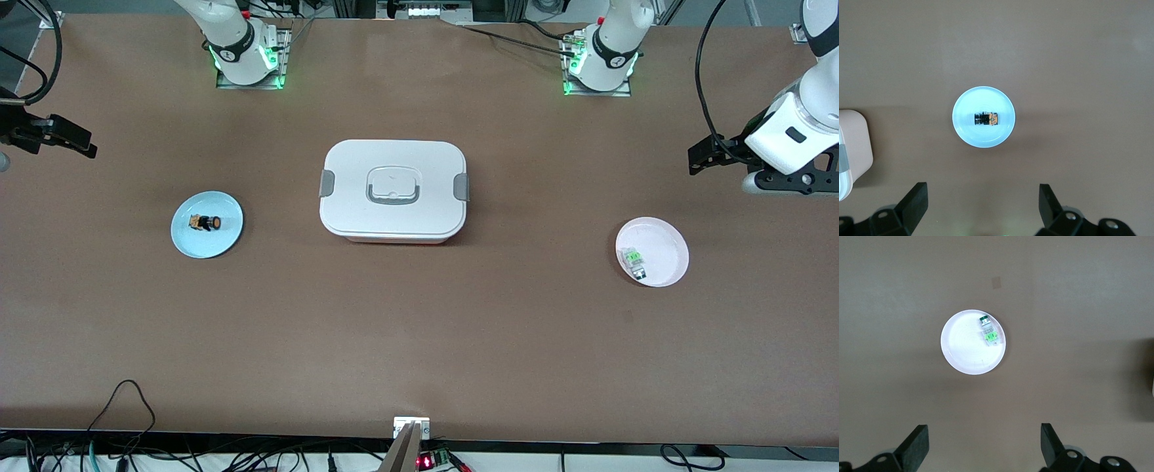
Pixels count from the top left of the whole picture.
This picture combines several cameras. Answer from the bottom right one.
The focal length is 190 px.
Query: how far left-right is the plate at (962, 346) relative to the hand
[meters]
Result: left by 0.09
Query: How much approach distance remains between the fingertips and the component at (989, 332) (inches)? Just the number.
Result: 14
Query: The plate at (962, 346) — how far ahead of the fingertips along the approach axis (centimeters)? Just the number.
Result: 40
